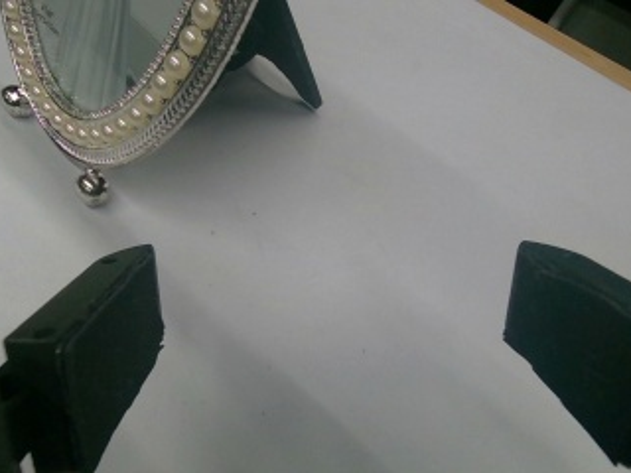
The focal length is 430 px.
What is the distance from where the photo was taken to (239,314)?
14.4 cm

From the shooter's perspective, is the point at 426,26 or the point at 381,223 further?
the point at 426,26

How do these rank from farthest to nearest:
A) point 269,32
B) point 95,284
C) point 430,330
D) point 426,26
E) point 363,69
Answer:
1. point 426,26
2. point 363,69
3. point 269,32
4. point 430,330
5. point 95,284

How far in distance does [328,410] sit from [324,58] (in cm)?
19.6

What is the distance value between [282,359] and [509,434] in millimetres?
80

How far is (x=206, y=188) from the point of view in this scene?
17.2 cm

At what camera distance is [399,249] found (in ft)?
0.590

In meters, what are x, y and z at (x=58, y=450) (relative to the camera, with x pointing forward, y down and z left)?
(0.059, 0.030, 0.037)

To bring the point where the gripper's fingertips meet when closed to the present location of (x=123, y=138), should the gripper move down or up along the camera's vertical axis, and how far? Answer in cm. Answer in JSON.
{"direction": "up", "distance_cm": 3.7}

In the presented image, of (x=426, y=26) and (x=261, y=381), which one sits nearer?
(x=261, y=381)

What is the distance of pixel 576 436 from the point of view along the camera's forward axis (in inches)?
5.96

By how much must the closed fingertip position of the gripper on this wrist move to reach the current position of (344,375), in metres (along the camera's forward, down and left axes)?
(0.029, 0.039, -0.005)

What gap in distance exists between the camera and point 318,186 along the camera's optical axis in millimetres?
189

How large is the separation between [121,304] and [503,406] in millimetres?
134

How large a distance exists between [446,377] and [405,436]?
27mm

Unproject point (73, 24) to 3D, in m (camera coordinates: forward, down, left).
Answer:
(0.139, -0.071, 0.081)

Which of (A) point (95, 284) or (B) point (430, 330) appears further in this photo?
(B) point (430, 330)

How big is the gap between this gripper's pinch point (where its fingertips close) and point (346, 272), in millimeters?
54

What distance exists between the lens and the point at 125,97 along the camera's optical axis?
128mm

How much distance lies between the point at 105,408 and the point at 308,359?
0.082 metres

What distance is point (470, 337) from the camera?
163mm

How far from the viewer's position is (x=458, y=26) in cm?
31.9

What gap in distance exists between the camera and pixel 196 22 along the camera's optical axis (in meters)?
0.106

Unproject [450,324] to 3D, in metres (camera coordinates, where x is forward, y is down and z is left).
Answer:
(0.165, 0.033, -0.051)

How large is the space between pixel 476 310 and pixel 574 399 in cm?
9.5

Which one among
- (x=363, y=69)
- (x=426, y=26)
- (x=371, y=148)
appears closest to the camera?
(x=371, y=148)

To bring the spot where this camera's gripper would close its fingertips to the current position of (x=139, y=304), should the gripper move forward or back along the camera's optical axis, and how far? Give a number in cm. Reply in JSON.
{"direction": "back", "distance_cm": 3.2}
